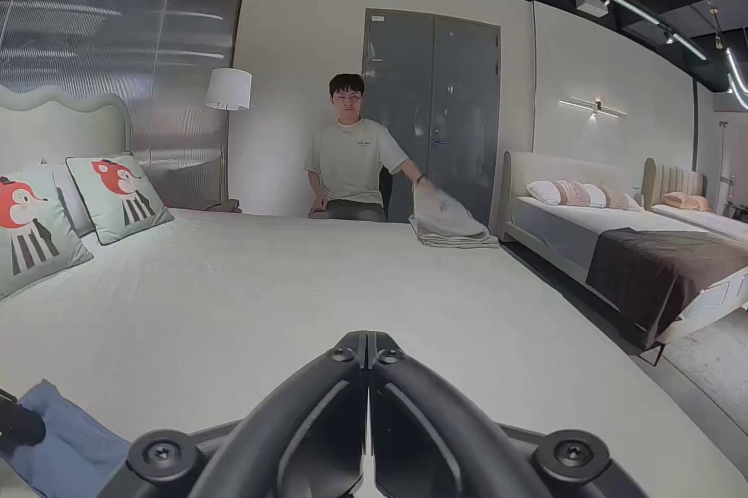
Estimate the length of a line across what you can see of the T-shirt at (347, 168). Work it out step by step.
Real size ≈ 51.9 cm
Opposite edges: (331, 198), (375, 121)
Apparent size = √((375 - 331)² + (198 - 121)²) = 89 px
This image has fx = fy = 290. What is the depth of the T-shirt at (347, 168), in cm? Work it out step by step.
Distance = focal length · real size / apparent size = 290 · 51.9 / 89 = 169.1 cm
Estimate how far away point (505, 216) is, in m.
2.832
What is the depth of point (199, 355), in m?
0.387
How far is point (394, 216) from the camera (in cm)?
294.8
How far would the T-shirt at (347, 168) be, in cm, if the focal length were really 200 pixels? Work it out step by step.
Distance = focal length · real size / apparent size = 200 · 51.9 / 89 = 116.6 cm
